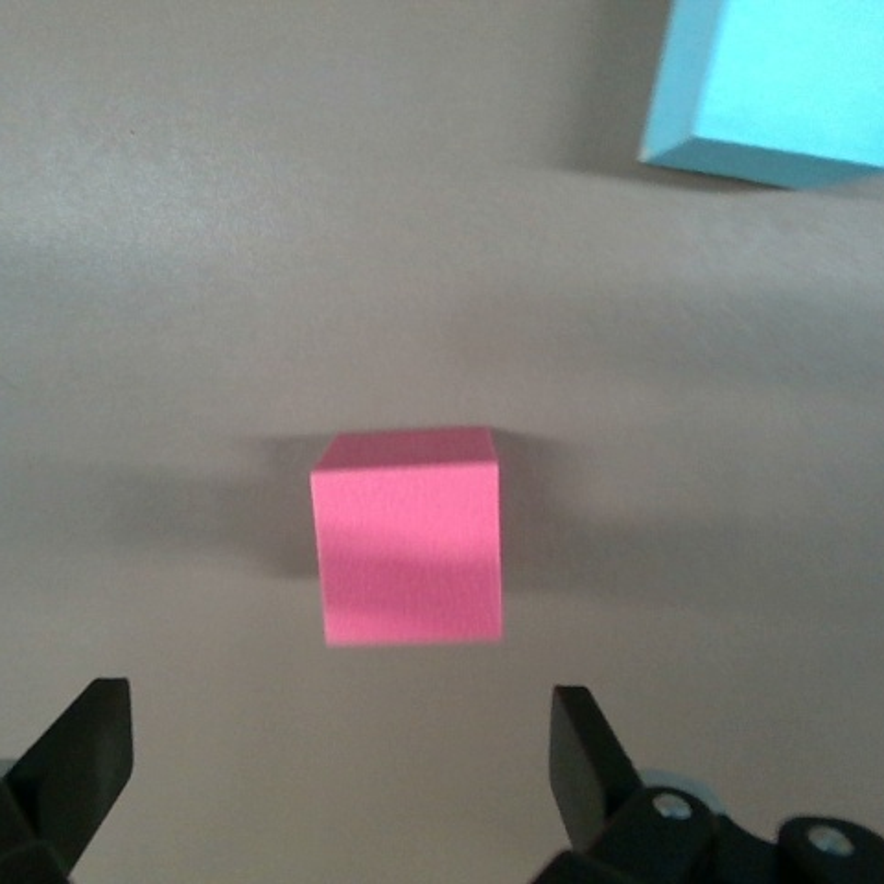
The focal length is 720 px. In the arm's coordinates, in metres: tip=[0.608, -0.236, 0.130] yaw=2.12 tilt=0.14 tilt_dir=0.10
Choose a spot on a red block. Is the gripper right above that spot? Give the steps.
Red block: pixel (407, 535)
Spot straight below the gripper: (368, 594)
Gap right in the image ≈ 0.013 m
Gap up in the image ≈ 0.020 m
Image right, in the arm's axes = (cos(yaw), sin(yaw)) = (cos(2.12), sin(2.12)) = (-0.522, 0.853)
Image up, in the arm's axes = (-sin(yaw), cos(yaw)) = (-0.853, -0.522)
Move = gap right * image right + gap up * image up = 0.013 * (-0.522, 0.853) + 0.020 * (-0.853, -0.522) = (-0.024, 0.001) m
Goal = tip + move = (0.608, -0.236) + (-0.024, 0.001) = (0.584, -0.235) m
Length of the move = sqrt((-0.024)^2 + 0.001^2) = 0.024 m
Lined up (within 0.02 m)? 0.024 >= 0.02, so no
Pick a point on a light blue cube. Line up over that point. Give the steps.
Light blue cube: pixel (798, 83)
Spot straight below the gripper: (368, 594)
Gap right in the image ≈ 0.119 m
Gap up in the image ≈ 0.149 m
Image right, in the arm's axes = (cos(yaw), sin(yaw)) = (cos(2.12), sin(2.12)) = (-0.522, 0.853)
Image up, in the arm's axes = (-sin(yaw), cos(yaw)) = (-0.853, -0.522)
Move = gap right * image right + gap up * image up = 0.119 * (-0.522, 0.853) + 0.149 * (-0.853, -0.522) = (-0.189, 0.024) m
Goal = tip + move = (0.608, -0.236) + (-0.189, 0.024) = (0.419, -0.212) m
Length of the move = sqrt((-0.189)^2 + 0.024^2) = 0.191 m
Already lined up (within 0.02 m)? 0.191 >= 0.02, so no
